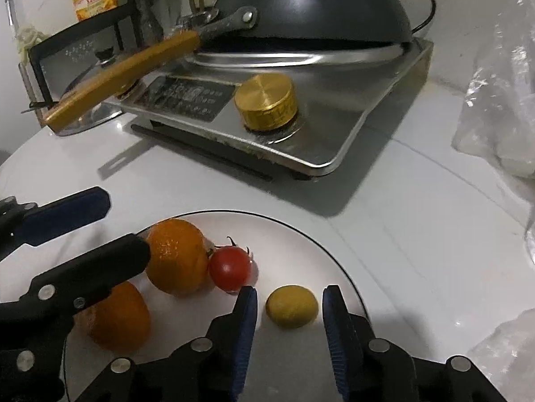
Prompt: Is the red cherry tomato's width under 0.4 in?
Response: No.

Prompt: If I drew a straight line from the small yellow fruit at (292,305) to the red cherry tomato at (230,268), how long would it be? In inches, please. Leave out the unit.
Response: 1.6

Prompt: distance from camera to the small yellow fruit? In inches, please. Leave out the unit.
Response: 5.4

